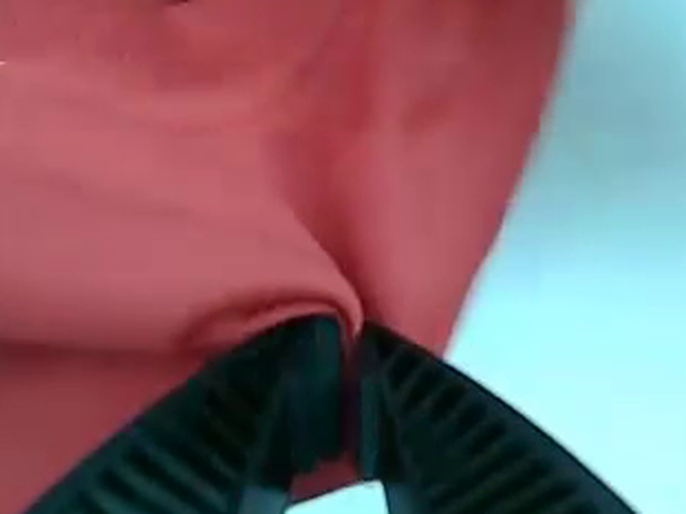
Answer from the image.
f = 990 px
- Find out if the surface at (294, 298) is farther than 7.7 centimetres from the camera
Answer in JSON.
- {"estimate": true}
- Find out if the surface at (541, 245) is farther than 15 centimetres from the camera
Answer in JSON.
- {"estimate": true}
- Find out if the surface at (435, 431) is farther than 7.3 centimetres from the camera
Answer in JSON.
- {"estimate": true}
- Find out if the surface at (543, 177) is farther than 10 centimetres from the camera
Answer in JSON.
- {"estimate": true}
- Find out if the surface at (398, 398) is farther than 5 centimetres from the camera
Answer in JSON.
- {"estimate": true}
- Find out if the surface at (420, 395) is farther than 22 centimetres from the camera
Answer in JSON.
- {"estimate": false}
